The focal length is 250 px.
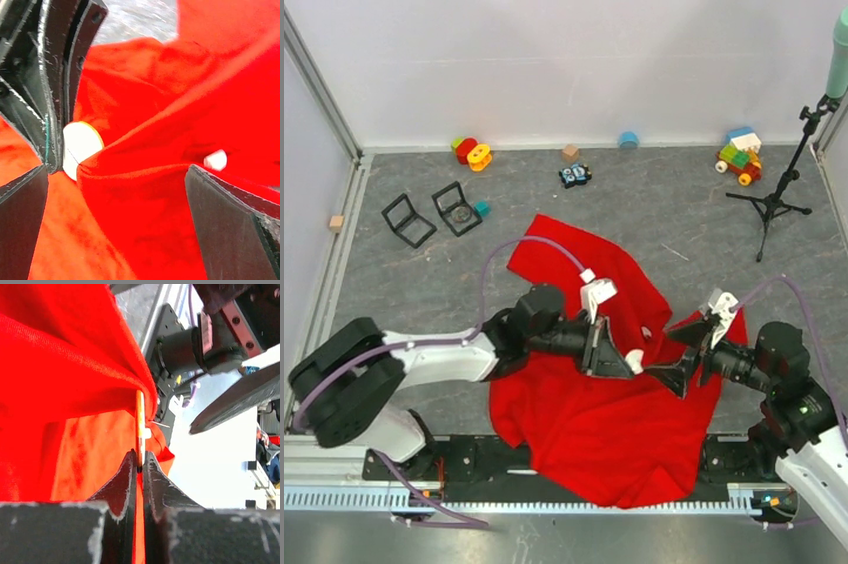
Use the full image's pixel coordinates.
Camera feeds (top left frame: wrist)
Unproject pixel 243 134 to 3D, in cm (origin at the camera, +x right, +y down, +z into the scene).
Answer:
(10.8, -0.6, 27.5)

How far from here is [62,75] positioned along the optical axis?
16.9 centimetres

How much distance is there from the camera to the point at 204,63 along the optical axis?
0.33 meters

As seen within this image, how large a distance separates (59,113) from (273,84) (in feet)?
0.80

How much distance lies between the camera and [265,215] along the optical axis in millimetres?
77

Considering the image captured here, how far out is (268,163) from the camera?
263 millimetres

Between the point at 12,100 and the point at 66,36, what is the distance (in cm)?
6.3

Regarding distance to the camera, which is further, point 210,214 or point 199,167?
point 199,167

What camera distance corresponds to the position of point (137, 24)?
0.41 m

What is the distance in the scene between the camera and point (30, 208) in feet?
0.37

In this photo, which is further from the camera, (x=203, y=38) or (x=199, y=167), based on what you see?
(x=203, y=38)

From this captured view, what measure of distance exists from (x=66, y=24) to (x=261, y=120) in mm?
222

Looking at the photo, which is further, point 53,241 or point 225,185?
point 53,241

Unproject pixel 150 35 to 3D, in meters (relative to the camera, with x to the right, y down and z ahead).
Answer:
(0.016, -0.161, 0.389)

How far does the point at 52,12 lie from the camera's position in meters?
0.14

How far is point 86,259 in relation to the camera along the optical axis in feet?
0.84

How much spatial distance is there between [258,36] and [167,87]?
129 mm
